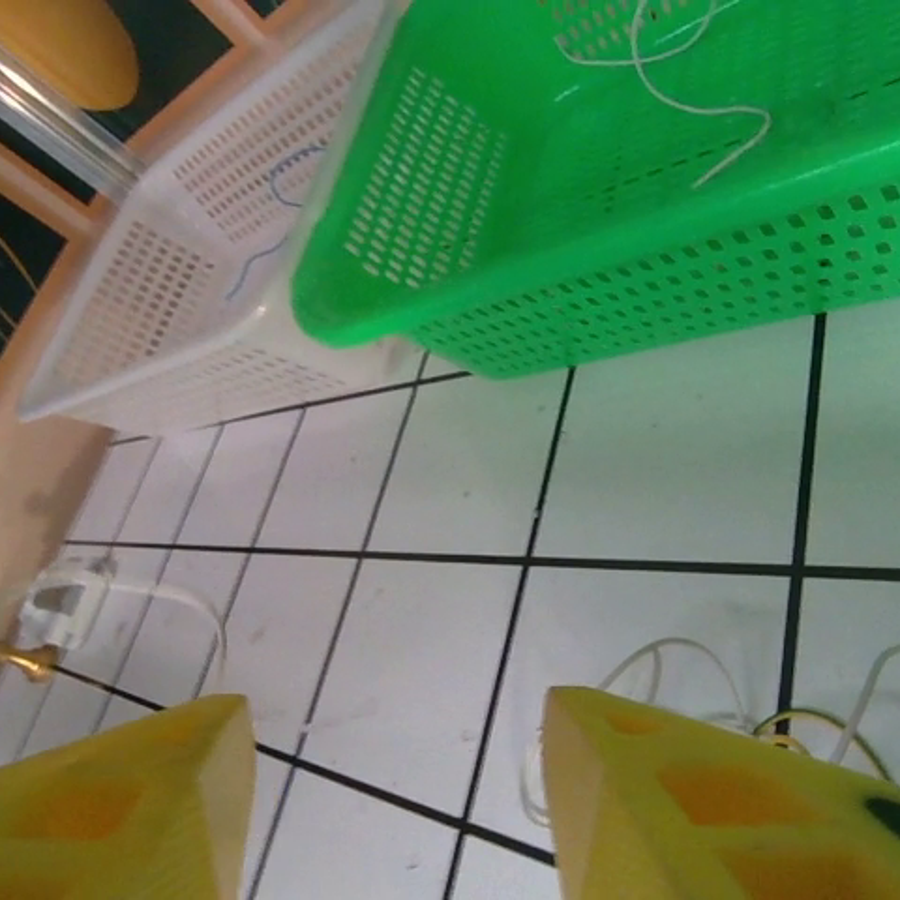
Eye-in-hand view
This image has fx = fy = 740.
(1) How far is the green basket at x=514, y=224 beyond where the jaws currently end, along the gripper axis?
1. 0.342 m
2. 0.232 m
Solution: 1
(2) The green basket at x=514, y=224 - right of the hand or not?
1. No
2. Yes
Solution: 2
